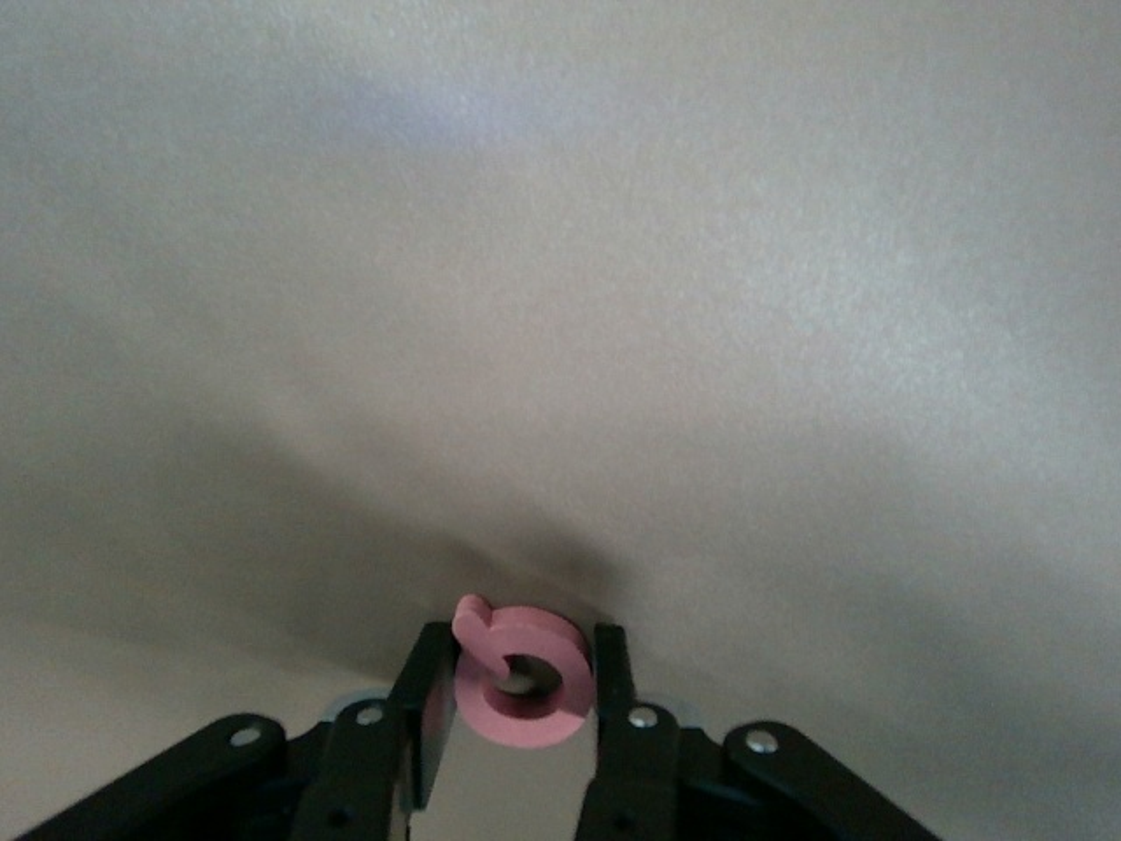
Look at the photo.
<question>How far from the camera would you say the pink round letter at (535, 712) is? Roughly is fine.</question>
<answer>I'd estimate 15 centimetres.</answer>
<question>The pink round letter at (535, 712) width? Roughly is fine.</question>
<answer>About 3 centimetres, judging by the image.</answer>
